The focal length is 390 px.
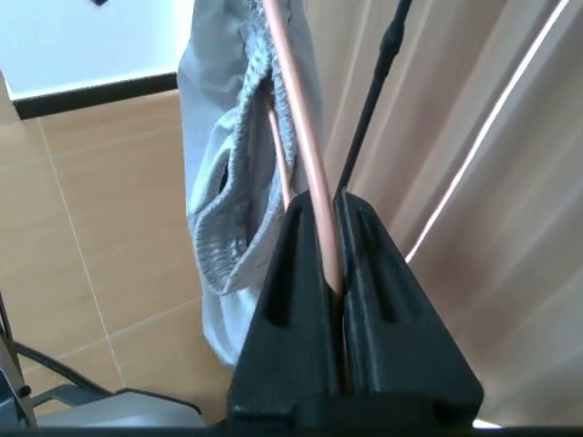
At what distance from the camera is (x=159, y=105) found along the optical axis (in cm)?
170.2

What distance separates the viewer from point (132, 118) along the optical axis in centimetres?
164.6

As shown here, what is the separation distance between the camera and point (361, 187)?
1.05 m

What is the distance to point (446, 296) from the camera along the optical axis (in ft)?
3.03

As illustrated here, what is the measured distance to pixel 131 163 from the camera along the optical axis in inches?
58.88
